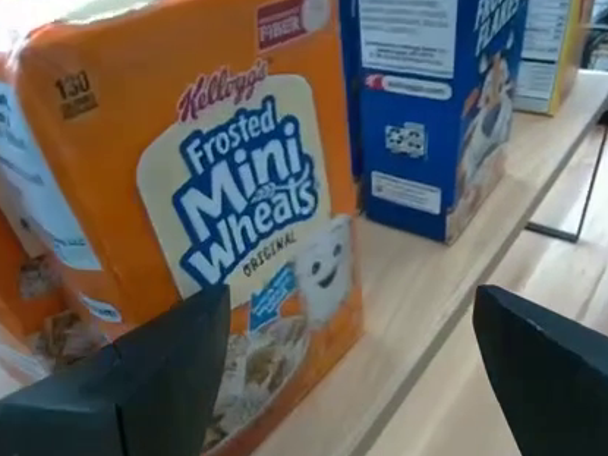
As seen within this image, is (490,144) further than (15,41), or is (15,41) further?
(490,144)

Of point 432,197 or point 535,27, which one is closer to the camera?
point 432,197

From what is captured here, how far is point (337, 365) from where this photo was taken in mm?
161

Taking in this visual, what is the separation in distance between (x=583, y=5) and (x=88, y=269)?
295mm

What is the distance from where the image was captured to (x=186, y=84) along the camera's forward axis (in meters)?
0.087

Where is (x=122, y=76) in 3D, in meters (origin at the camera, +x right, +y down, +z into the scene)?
(-0.029, -0.025, 0.077)

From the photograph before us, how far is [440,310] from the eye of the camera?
6.91 inches

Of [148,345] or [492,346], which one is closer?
[148,345]

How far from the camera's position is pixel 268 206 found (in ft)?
0.372

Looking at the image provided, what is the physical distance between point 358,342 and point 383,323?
1.2 centimetres

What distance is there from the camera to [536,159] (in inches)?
9.87

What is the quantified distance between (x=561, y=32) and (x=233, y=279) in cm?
24.6

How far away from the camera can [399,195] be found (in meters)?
0.202

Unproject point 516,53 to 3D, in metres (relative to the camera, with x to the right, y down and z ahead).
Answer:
(0.091, -0.074, 0.199)

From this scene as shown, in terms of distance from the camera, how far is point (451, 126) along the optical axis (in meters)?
0.169

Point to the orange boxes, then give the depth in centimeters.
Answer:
(167, 207), 9.2 centimeters

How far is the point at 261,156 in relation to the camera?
0.351 ft

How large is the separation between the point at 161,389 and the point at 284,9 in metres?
0.077
